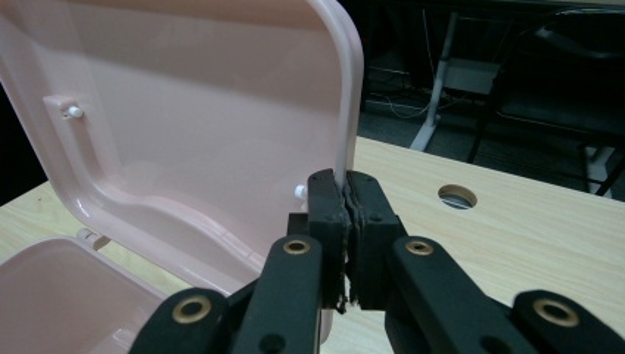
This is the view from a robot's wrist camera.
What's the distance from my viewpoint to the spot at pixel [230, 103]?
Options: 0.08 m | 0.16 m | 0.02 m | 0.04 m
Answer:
0.16 m
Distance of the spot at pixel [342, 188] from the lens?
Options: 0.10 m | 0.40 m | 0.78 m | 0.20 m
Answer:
0.10 m
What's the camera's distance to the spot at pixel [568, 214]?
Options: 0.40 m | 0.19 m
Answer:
0.40 m
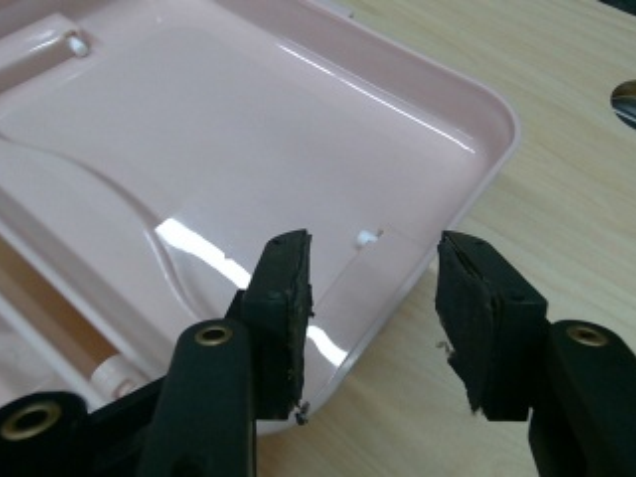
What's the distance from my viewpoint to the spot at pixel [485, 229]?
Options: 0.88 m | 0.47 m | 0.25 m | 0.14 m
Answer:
0.25 m
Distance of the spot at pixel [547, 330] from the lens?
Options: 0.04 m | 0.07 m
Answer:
0.07 m
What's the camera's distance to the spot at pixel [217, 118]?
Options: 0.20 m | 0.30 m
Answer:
0.20 m
